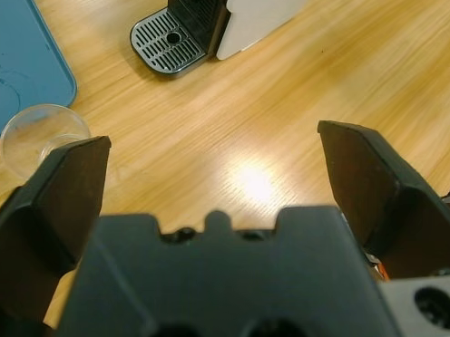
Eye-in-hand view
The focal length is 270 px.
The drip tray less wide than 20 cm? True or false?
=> True
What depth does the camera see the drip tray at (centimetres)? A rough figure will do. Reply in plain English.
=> Depth: 35 cm.
